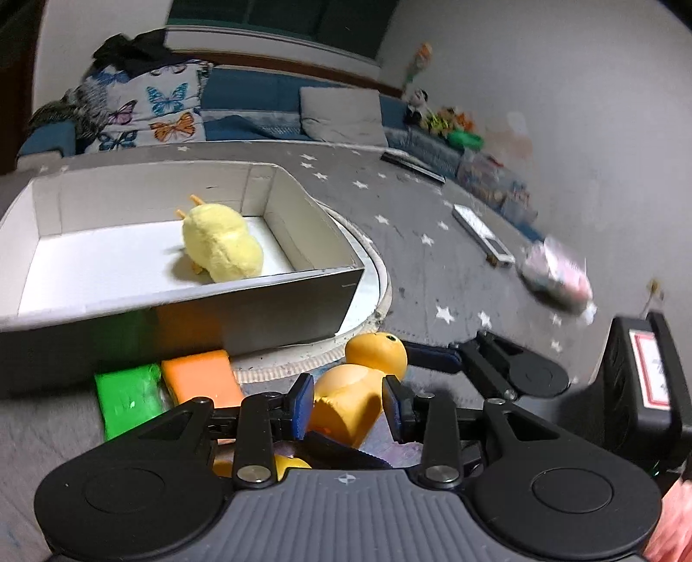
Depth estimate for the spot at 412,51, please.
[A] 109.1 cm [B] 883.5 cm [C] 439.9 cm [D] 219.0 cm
[D] 219.0 cm
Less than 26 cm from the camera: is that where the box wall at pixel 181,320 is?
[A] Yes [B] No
[A] Yes
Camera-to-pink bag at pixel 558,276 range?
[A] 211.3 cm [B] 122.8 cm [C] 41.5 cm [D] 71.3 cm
[C] 41.5 cm
